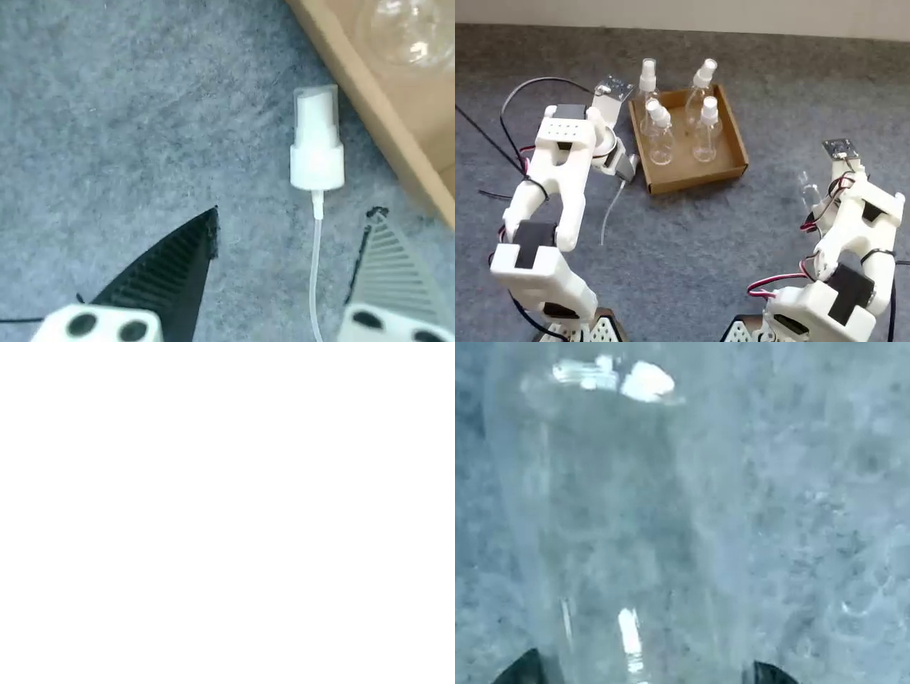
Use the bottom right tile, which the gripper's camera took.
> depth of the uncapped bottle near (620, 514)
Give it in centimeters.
12.2
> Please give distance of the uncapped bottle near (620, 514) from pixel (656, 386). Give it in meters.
0.027
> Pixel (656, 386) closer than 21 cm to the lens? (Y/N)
Y.
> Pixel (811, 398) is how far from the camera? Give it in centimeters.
11.7
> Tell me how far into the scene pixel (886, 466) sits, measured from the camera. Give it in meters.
0.122
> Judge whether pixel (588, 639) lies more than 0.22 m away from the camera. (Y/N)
N.
